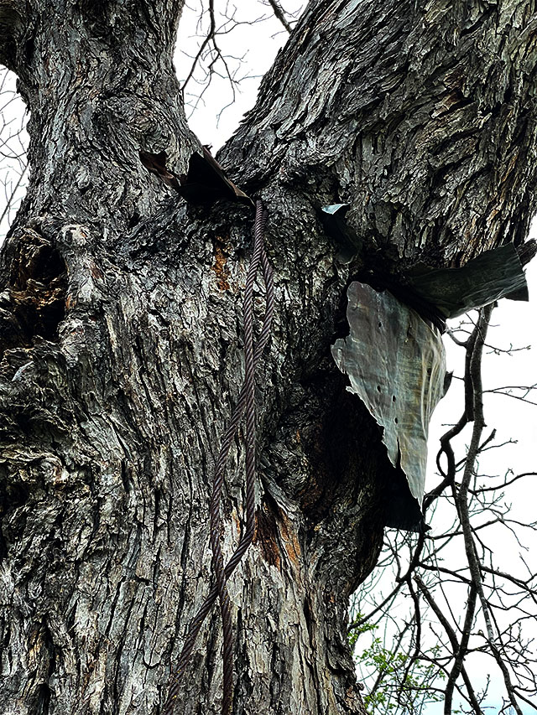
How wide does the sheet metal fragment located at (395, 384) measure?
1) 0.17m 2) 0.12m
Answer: 1
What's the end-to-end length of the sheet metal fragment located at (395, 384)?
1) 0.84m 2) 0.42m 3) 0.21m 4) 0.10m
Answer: 2
